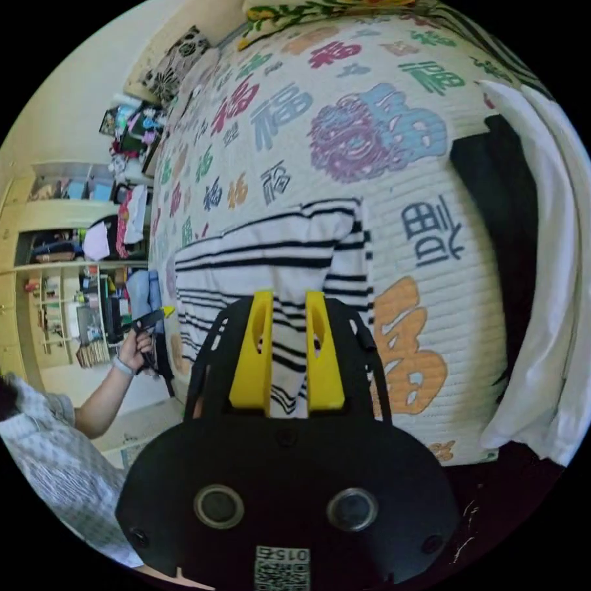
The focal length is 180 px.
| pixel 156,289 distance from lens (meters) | 0.64 |
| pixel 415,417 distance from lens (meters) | 0.16 |
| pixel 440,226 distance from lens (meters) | 0.14 |
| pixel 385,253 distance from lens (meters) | 0.17 |
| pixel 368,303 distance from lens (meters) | 0.18 |
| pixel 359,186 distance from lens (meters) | 0.18 |
